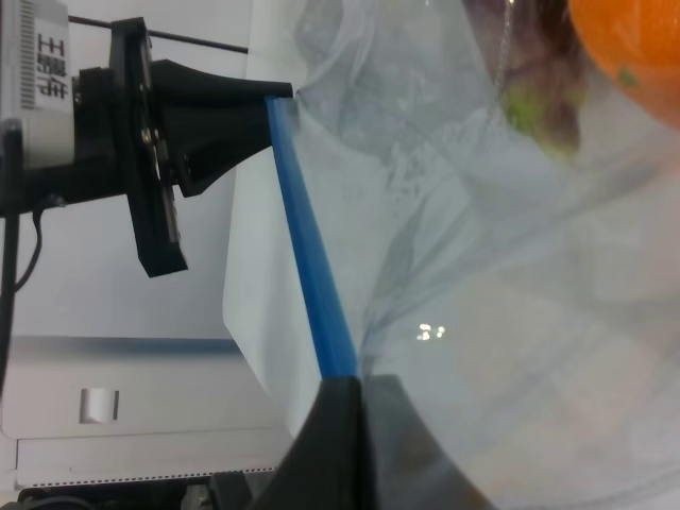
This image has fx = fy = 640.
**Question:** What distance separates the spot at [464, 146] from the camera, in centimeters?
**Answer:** 34.5 cm.

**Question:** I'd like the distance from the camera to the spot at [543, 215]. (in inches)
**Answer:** 11.3 in.

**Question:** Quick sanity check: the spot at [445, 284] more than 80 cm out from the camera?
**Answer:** No.

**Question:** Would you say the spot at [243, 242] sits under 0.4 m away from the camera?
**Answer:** No.

